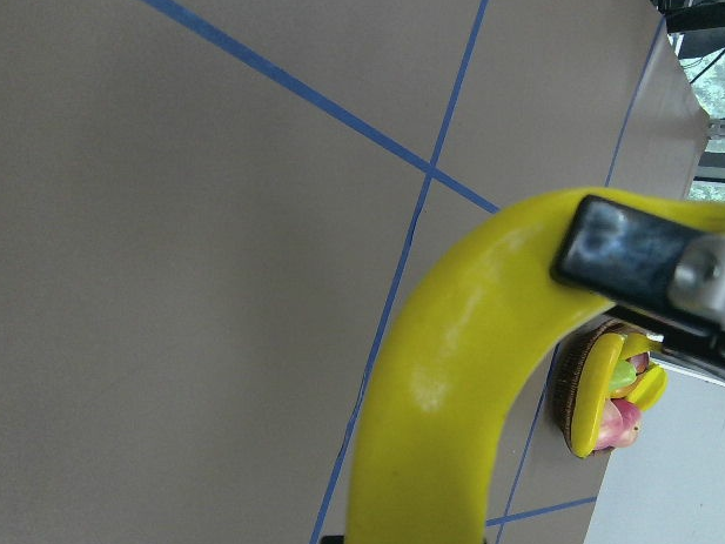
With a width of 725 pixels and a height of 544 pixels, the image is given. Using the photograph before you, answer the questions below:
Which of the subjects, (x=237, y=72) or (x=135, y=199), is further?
(x=237, y=72)

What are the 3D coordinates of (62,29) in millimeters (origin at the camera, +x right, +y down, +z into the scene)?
(-163, -132, 295)

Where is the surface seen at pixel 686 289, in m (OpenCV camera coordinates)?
(0.073, 0.004, 0.123)

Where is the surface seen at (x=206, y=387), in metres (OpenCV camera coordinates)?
(-0.116, 0.086, 0.406)

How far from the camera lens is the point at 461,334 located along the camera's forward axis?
13.6 cm

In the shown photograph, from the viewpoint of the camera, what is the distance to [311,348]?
1.550 ft

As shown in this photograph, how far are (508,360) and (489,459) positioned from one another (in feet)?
0.085

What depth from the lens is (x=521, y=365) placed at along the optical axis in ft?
0.460

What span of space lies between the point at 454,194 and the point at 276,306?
235 millimetres

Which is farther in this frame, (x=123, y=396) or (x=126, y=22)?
(x=123, y=396)

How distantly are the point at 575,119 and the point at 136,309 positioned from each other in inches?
23.43

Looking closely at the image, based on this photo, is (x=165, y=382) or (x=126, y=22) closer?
(x=126, y=22)

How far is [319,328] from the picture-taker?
1.552 ft

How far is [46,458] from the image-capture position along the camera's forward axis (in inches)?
13.25

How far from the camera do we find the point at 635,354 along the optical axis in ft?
2.788

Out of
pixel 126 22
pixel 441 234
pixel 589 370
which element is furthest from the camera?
pixel 589 370

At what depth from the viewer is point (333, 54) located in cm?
42.2

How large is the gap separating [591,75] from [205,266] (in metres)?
0.589

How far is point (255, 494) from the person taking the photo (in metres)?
0.461

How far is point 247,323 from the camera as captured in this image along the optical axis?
42.0cm

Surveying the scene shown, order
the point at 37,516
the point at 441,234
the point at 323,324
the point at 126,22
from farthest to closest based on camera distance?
the point at 441,234, the point at 323,324, the point at 37,516, the point at 126,22

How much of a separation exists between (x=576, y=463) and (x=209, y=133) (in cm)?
88.7

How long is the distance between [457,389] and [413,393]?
11 millimetres
